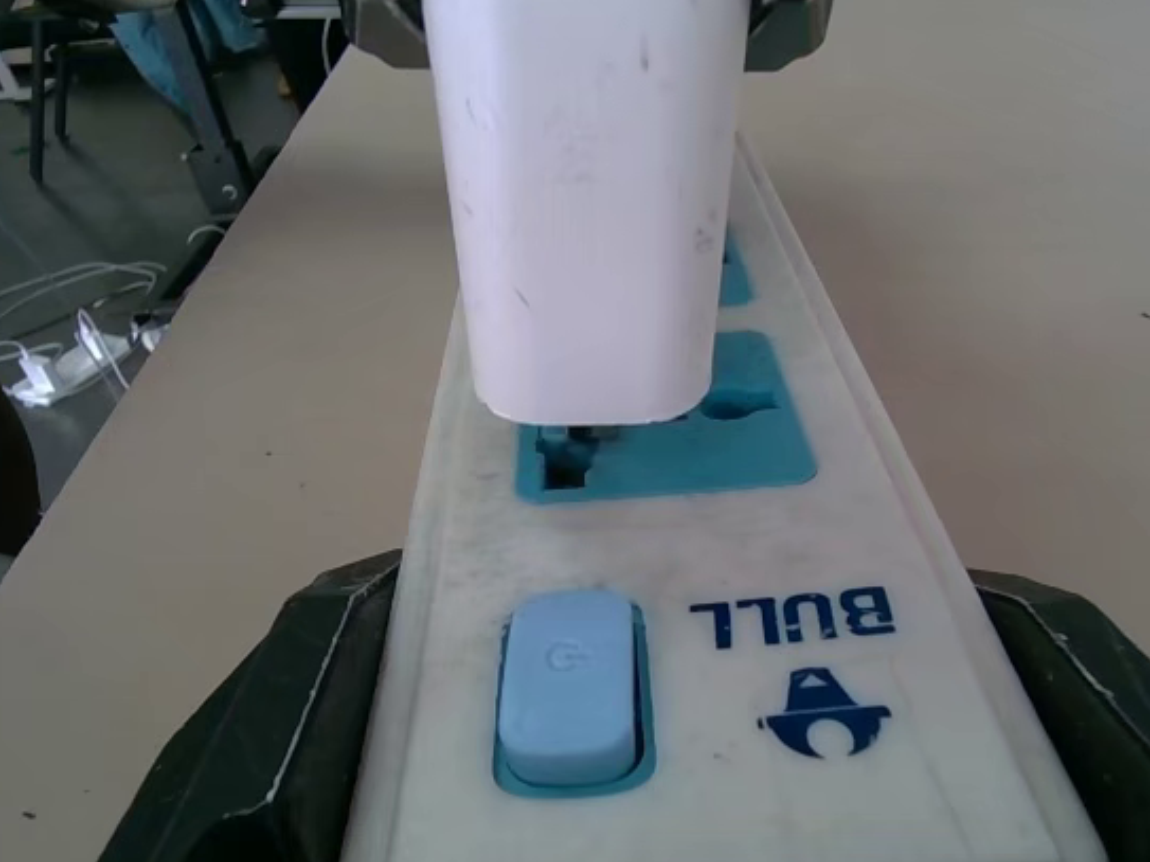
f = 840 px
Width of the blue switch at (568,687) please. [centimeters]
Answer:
1.1 cm
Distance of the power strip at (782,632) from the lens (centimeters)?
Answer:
7.5 cm
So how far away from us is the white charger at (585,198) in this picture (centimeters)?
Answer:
6.7 cm
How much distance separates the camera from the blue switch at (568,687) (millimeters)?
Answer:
68 mm
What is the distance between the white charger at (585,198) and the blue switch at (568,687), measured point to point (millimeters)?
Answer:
40 mm
